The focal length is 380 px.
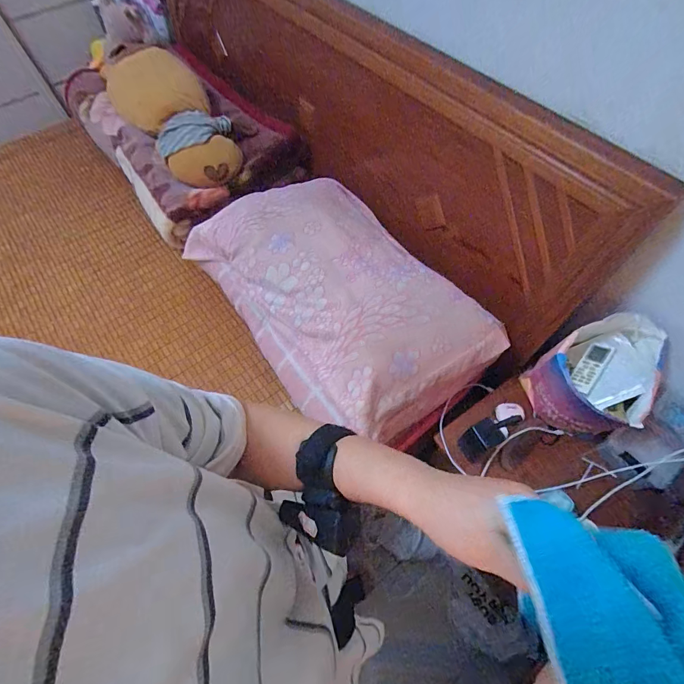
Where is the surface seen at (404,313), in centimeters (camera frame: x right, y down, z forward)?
(12.5, -5.7, 75.3)

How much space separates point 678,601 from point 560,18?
91.3 cm

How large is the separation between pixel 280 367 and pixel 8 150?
137.2 centimetres

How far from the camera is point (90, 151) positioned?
1.298 meters

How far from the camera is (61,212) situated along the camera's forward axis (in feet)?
4.411

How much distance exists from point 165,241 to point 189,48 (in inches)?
38.43

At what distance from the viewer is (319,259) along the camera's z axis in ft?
2.744

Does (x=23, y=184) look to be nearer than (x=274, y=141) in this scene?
No

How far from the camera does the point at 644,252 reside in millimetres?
666

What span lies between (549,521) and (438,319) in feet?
1.840

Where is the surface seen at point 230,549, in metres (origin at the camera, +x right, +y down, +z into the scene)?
(-0.071, 0.132, 0.245)

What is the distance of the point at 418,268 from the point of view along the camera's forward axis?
32.31 inches

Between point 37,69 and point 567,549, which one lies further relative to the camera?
point 37,69

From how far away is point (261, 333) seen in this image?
0.920 metres

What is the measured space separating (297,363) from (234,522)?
0.587m

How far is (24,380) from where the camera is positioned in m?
0.173

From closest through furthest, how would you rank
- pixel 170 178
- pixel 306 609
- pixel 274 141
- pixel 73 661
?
pixel 73 661, pixel 306 609, pixel 170 178, pixel 274 141

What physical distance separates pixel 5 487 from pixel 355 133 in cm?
115.2

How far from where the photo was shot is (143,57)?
1092 mm

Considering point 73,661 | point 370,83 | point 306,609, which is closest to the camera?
point 73,661

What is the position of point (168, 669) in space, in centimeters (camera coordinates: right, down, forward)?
(-7.6, 14.4, 17.0)

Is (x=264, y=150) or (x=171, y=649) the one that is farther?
(x=264, y=150)

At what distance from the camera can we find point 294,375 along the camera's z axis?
854mm
